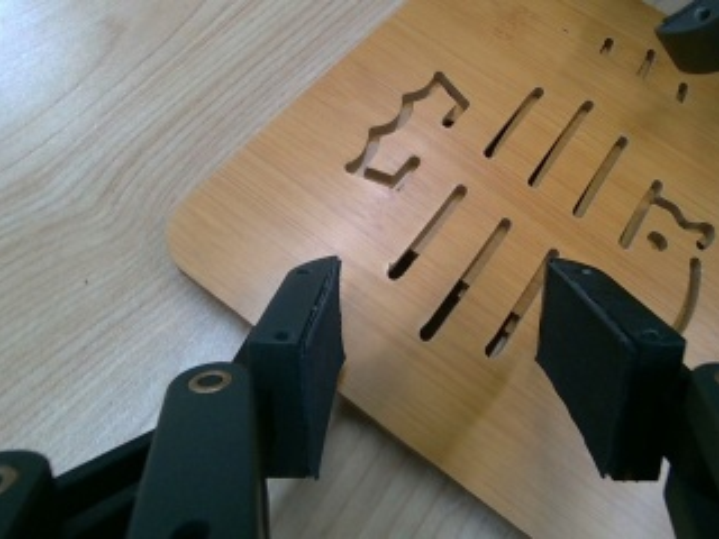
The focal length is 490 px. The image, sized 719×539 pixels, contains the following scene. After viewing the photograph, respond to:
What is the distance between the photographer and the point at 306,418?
0.072 meters

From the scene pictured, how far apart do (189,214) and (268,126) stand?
0.100 feet

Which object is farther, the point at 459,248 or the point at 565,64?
the point at 565,64

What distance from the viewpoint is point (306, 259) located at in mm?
112

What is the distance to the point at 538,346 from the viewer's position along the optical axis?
0.097 meters

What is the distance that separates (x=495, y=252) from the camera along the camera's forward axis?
117mm

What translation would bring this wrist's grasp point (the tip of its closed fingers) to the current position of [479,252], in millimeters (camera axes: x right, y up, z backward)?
(10, 11, -5)

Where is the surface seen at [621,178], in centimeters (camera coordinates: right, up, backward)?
(7.6, 2.6, -13.5)

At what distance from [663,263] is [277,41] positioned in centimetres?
13.5

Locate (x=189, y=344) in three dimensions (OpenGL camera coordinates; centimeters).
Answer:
(-4.1, -1.8, -12.2)

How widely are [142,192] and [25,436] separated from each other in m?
0.065

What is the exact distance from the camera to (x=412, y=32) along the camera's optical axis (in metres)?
0.156

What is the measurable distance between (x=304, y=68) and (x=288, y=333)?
0.370 ft

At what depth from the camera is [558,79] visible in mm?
153

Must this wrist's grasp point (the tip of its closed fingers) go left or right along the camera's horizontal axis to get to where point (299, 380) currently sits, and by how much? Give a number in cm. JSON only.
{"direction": "left", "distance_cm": 2.8}

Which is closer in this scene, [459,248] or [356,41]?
[459,248]

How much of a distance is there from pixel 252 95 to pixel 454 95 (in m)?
0.062

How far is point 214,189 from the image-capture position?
120 millimetres

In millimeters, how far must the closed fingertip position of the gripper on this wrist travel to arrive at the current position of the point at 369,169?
40

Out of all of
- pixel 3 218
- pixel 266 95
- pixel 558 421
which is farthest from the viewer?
pixel 266 95

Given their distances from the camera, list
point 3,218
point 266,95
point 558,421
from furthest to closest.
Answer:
point 266,95 → point 3,218 → point 558,421

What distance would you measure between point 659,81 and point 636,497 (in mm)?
135

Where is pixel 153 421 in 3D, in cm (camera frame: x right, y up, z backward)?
(-4.7, -3.5, -11.5)

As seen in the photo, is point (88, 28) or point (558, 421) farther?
point (88, 28)

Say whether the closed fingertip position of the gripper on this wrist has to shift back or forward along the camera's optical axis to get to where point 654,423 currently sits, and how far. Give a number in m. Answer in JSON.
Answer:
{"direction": "back", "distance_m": 0.045}

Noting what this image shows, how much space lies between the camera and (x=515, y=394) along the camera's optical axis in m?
0.100

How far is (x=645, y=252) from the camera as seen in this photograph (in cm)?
12.3
